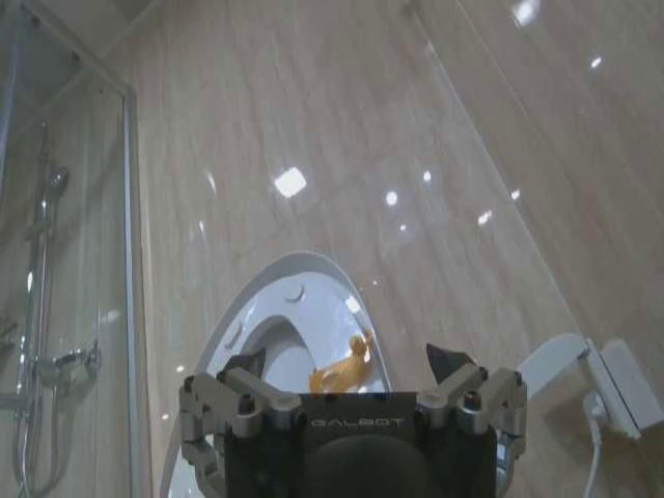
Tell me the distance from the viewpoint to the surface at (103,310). about 41.4 inches
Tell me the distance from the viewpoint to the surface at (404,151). about 33.9 inches
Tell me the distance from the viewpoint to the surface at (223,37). about 52.5 inches
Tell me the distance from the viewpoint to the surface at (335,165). about 37.2 inches
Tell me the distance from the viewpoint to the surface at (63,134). about 44.9 inches
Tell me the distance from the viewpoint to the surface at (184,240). about 43.9 inches
